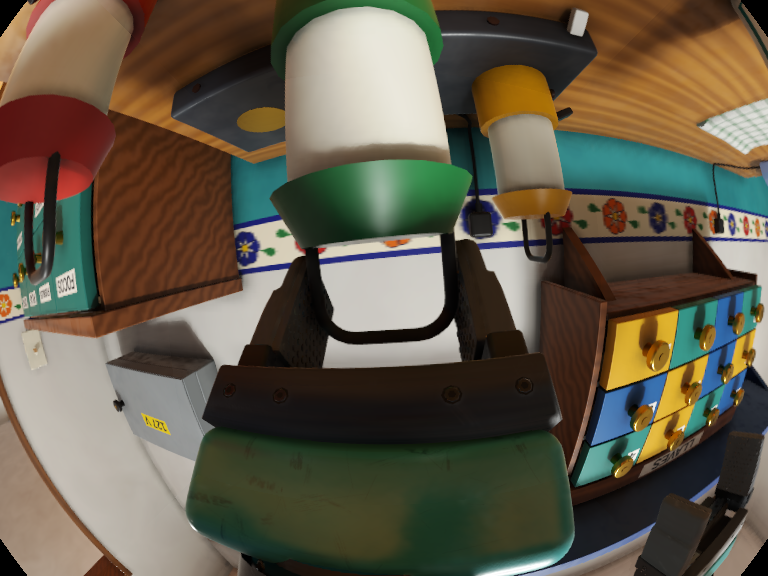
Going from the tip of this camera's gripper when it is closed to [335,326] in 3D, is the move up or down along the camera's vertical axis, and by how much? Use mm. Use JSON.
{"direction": "down", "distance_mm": 21}

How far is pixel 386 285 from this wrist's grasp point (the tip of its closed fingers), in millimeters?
327

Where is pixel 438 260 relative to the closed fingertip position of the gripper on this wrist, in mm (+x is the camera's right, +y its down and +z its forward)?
(87, -40, 310)

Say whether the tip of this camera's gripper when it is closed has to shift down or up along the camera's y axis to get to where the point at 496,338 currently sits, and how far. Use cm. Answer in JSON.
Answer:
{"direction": "down", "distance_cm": 1.9}

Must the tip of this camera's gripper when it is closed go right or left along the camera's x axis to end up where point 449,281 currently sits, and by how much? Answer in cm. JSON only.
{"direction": "right", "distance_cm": 2.4}

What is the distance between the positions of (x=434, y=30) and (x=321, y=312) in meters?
0.133

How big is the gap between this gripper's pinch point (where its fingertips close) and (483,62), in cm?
21.2

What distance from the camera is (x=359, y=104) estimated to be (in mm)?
70

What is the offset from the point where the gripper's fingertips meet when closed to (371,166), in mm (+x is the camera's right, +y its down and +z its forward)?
(-4, -27, -64)

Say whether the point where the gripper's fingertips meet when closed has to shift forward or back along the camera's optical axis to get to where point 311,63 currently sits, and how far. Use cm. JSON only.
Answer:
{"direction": "back", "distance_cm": 6.1}

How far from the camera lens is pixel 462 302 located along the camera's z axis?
99 millimetres

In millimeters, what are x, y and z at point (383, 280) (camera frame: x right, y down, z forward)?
(-1, -12, 458)

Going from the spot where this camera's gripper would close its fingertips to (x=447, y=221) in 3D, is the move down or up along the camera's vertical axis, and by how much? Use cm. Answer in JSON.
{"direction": "up", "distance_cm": 1.7}

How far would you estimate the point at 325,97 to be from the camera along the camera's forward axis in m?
0.071

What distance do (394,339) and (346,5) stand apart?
0.440 ft

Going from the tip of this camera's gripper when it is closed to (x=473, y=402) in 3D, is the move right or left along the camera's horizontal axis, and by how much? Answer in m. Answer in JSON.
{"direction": "right", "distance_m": 0.019}

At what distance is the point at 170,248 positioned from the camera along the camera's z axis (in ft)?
1.013

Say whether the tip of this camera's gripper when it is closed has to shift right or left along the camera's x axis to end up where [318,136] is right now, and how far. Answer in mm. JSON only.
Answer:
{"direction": "left", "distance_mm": 21}

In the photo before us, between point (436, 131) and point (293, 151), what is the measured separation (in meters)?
0.049

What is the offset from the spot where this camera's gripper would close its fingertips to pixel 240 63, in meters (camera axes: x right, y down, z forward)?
(-0.124, -0.188, 0.027)
